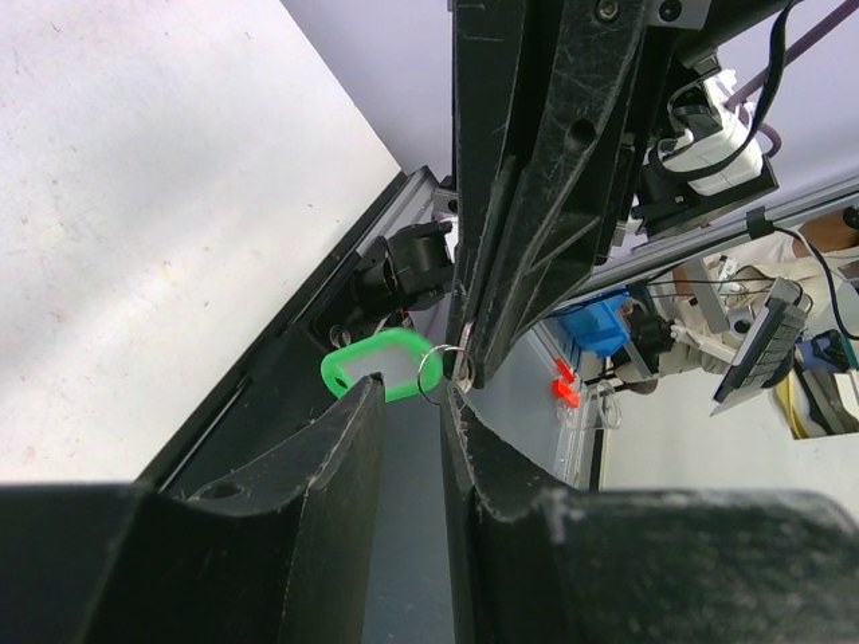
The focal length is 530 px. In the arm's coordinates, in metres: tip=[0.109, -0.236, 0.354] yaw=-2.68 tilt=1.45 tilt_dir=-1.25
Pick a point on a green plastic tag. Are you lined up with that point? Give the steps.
Green plastic tag: pixel (395, 352)
Where the gripper would land if lowered vertically: (29, 511)
Offset right in the image: about 0.003 m
Offset up in the image: about 0.015 m
Image right, in the arm's axes = (cos(yaw), sin(yaw)) = (cos(-2.68), sin(-2.68)) = (-0.895, -0.445)
Image up, in the arm's axes = (-sin(yaw), cos(yaw)) = (0.445, -0.895)
Move = offset right * image right + offset up * image up = 0.003 * (-0.895, -0.445) + 0.015 * (0.445, -0.895) = (0.004, -0.015) m
New position = tip + move = (0.109, -0.236) + (0.004, -0.015) = (0.113, -0.251) m
Distance to move = sqrt(0.004^2 + (-0.015)^2) = 0.016 m
Lined up (within 0.02 m)? 0.016 < 0.02, so yes
